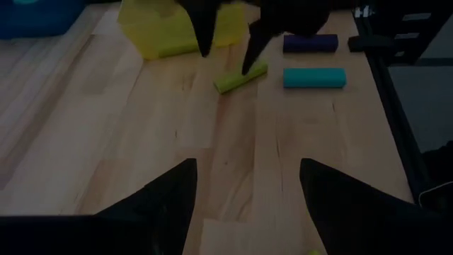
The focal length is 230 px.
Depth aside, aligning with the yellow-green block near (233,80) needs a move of 0.3 cm left and 1.2 cm up.
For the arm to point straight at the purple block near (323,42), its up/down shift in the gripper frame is 6.1 cm up.
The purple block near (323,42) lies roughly 28.9 cm from the fingertips.
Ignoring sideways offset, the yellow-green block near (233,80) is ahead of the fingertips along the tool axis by 21.5 cm.
